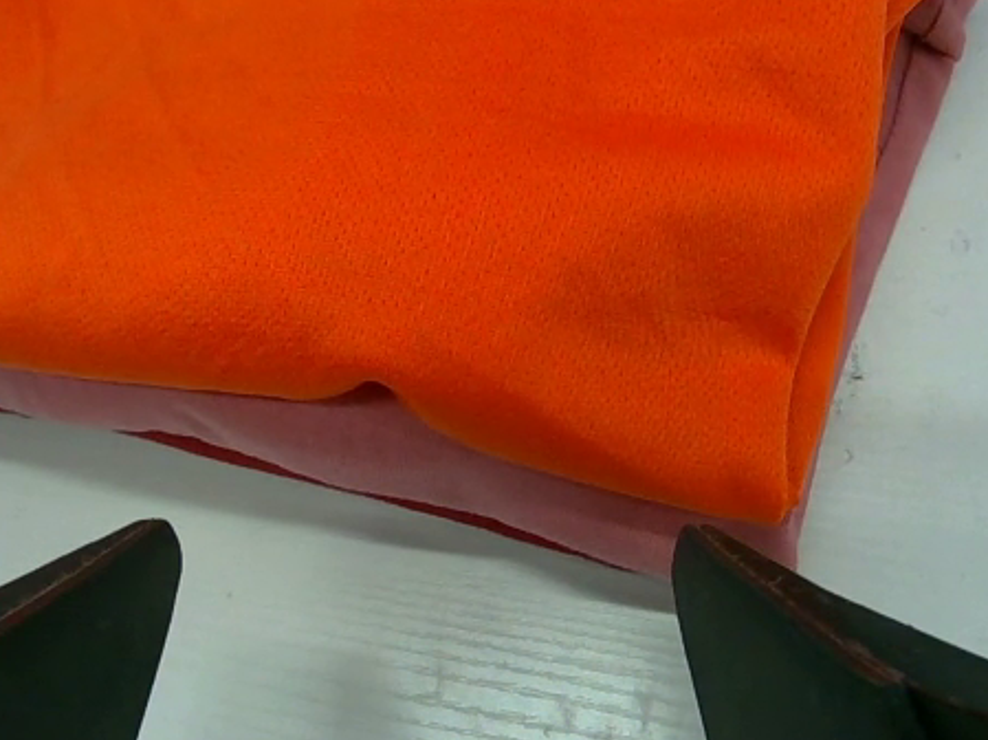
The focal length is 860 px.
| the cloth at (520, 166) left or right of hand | right |
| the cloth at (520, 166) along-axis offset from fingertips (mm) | 47 |
